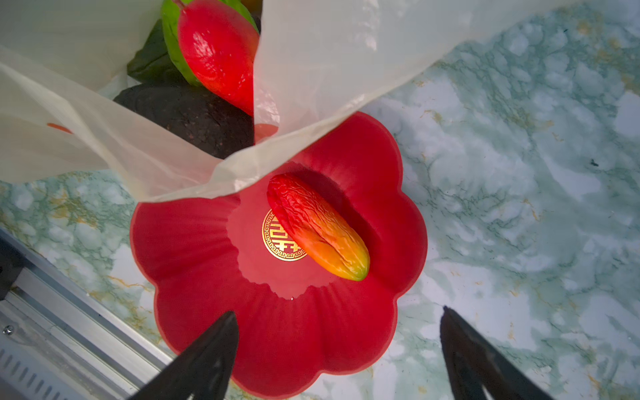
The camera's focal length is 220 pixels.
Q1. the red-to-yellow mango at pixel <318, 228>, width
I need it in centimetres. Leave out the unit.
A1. 4.4

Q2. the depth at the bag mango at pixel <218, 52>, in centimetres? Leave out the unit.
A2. 12.7

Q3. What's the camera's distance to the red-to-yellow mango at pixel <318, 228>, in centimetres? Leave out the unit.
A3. 19.7

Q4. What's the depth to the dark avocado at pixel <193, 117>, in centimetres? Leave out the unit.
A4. 15.1

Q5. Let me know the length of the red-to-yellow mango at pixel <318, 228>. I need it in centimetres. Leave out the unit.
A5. 11.9

